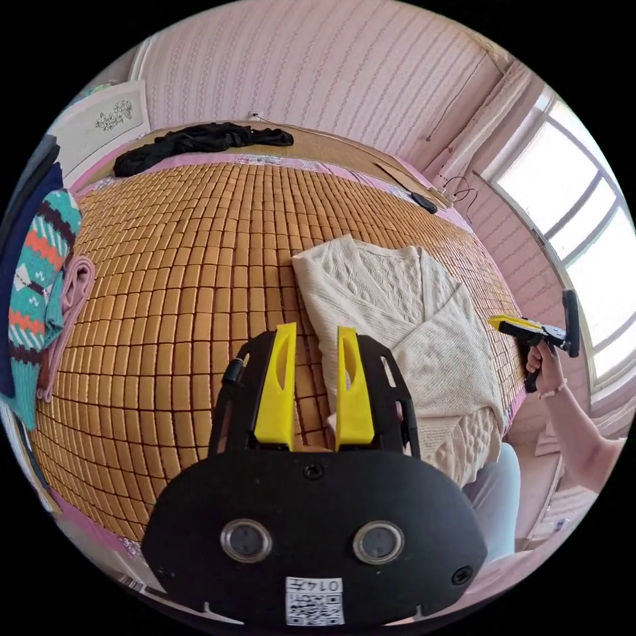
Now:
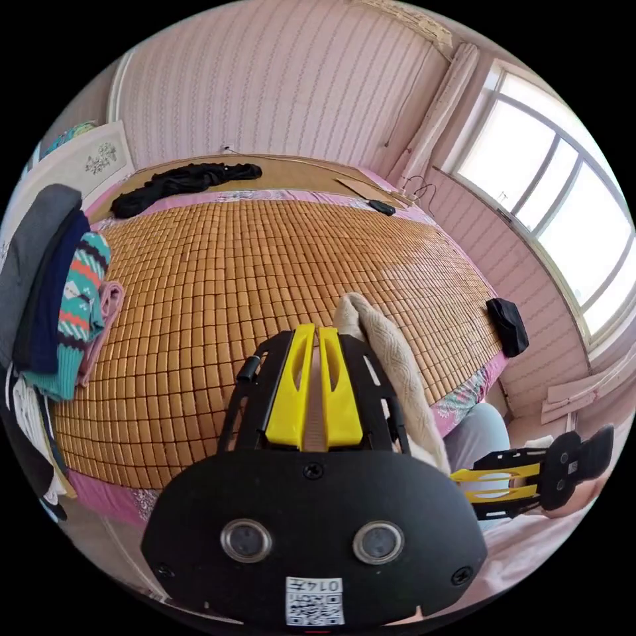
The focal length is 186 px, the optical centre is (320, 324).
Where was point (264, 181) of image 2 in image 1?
[295, 150]
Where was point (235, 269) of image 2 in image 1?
[250, 251]
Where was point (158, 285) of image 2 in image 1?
[137, 265]
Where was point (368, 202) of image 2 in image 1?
[410, 194]
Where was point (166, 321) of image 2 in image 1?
[140, 324]
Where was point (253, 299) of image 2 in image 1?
[273, 301]
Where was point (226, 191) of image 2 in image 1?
[249, 154]
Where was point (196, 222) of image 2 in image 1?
[206, 183]
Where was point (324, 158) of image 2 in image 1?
[360, 140]
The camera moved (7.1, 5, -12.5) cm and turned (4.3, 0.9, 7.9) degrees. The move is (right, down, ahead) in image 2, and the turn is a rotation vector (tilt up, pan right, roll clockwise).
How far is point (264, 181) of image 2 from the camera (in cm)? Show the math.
Same point in image 1: (295, 150)
Lens distortion: too large to triangulate
Depth ≈ 76.0 cm
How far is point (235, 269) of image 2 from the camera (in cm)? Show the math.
Same point in image 1: (250, 251)
Lens distortion: too large to triangulate
Depth ≈ 41.5 cm
